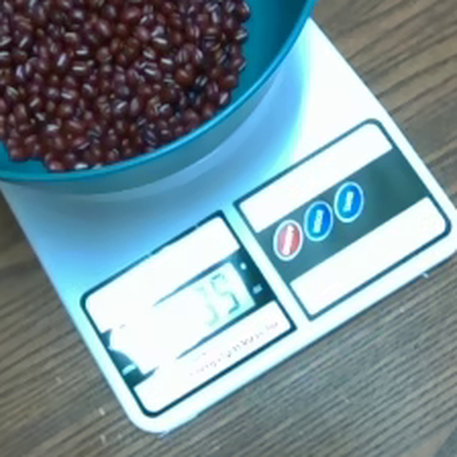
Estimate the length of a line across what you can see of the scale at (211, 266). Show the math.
True span ≈ 15.3 cm
Edge pixels: (70, 316), (397, 129)
Apparent span = √((397 − 70)² + (316 − 129)²) = 377 px
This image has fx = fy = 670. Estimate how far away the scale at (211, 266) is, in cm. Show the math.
Depth = focal length × true span / apparent span = 670 × 15.3 / 377 = 27.2 cm
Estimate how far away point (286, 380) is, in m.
0.267
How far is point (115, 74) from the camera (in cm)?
25.9
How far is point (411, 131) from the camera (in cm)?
28.8
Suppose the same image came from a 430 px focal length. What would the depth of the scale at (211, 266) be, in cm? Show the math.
Depth = focal length × true span / apparent span = 430 × 15.3 / 377 = 17.5 cm
